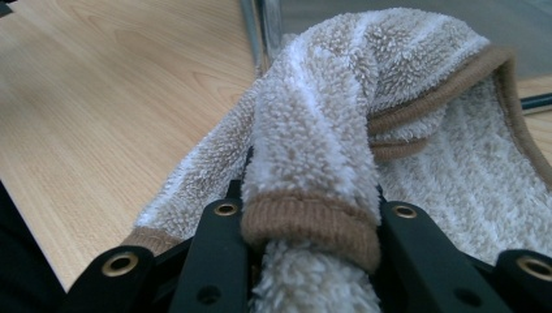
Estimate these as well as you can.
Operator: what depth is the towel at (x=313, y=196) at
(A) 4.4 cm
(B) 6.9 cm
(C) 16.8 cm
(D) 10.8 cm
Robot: B
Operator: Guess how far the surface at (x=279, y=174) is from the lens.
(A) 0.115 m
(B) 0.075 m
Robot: B
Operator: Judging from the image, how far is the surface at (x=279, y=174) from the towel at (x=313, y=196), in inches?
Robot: 0.4 in
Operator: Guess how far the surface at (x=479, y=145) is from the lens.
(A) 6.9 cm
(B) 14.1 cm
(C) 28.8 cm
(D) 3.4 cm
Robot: B
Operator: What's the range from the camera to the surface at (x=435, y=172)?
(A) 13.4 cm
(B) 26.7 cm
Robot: A
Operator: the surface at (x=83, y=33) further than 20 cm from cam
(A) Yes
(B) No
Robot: A
